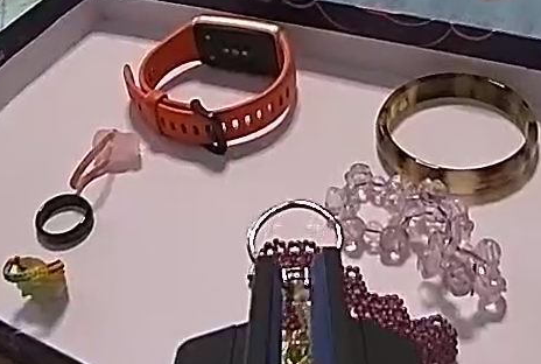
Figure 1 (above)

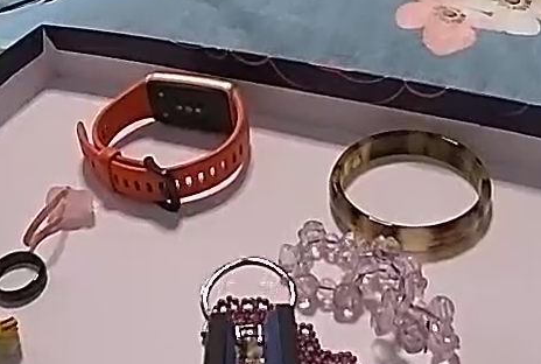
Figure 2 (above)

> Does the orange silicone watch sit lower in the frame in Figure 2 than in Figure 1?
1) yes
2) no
1) yes
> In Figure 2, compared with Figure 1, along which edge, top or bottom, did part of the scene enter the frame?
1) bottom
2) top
2) top
